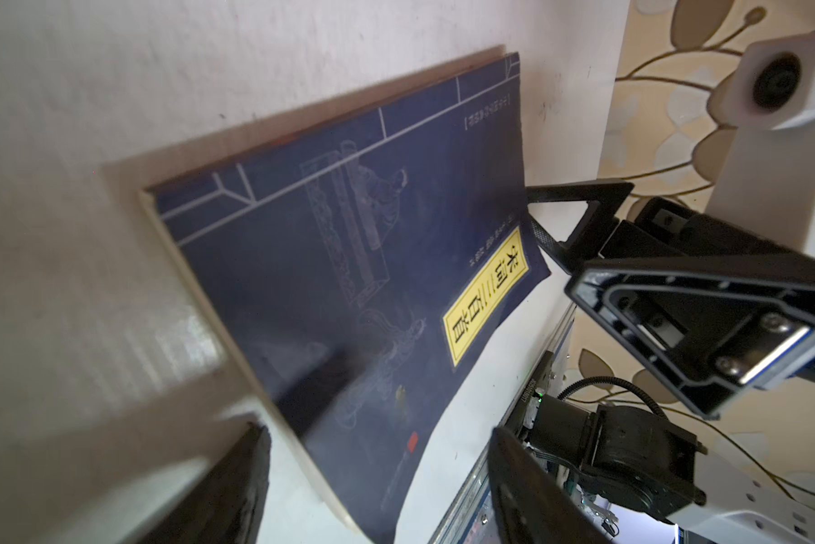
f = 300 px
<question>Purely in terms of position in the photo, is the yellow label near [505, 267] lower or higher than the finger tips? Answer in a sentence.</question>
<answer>The yellow label near [505, 267] is higher in the photo.</answer>
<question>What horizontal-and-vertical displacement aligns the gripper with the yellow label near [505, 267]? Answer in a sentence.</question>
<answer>Go 0.079 meters to the right and 0.004 meters up.</answer>
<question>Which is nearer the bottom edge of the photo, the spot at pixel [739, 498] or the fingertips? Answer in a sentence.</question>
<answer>The spot at pixel [739, 498] is nearer the bottom of the photo than the fingertips.</answer>
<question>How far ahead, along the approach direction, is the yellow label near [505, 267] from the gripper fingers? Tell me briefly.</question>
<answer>0.109 meters forward.</answer>
